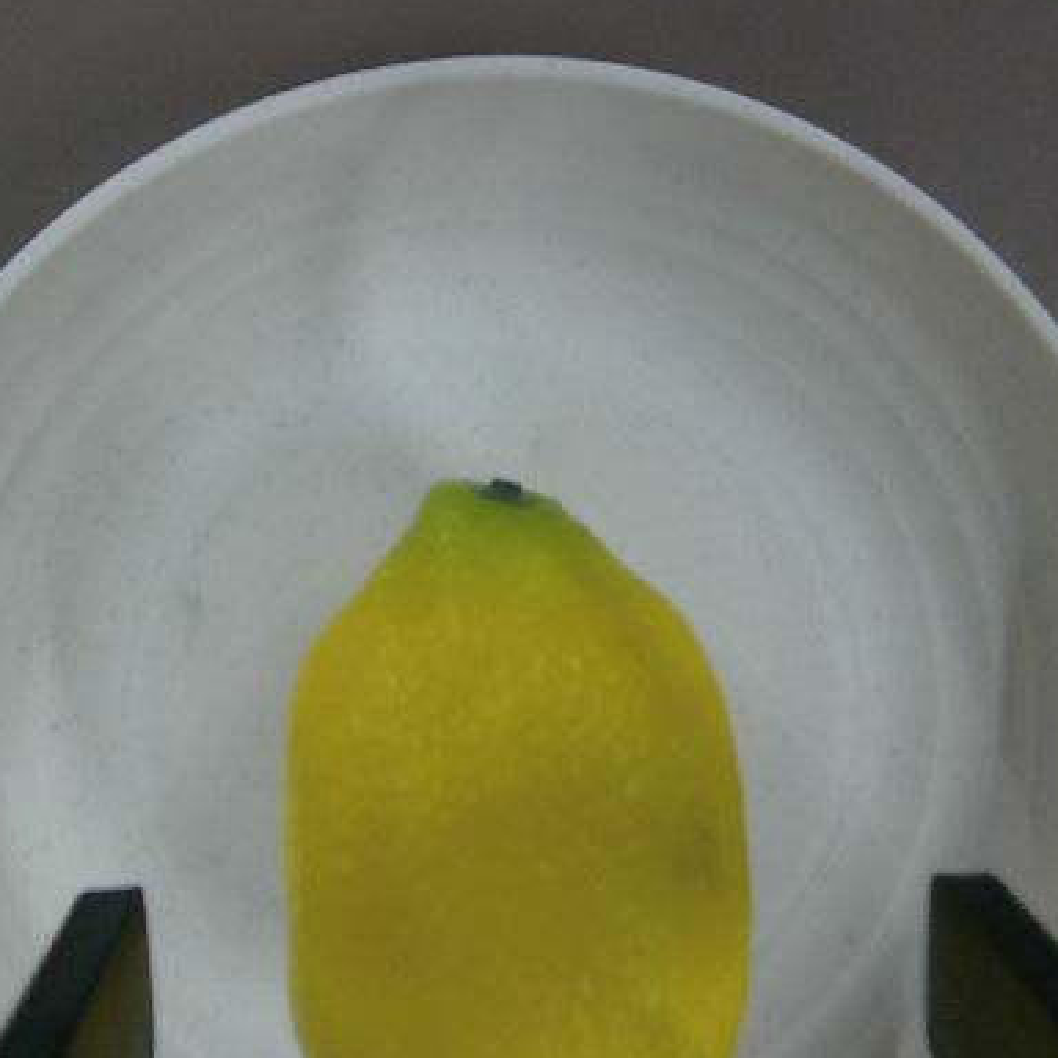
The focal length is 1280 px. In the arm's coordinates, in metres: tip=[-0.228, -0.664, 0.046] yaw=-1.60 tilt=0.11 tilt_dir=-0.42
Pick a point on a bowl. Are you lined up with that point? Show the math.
Bowl: at (610, 285)
Going straight down, the gripper lands at: (529, 910)
Offset right in the image ≈ 0.018 m
Offset up in the image ≈ 0.082 m
Image right, in the arm's axes = (cos(yaw), sin(yaw)) = (cos(-1.60), sin(-1.60)) = (-0.029, -1.000)
Image up, in the arm's axes = (-sin(yaw), cos(yaw)) = (1.000, -0.029)
Move = offset right * image right + offset up * image up = 0.018 * (-0.029, -1.000) + 0.082 * (1.000, -0.029) = (0.081, -0.020) m
New position = tip + move = (-0.228, -0.664) + (0.081, -0.020) = (-0.147, -0.684) m
Length of the move = sqrt(0.081^2 + (-0.020)^2) = 0.083 m
Lined up (within 0.02 m)? 0.083 >= 0.02, so no
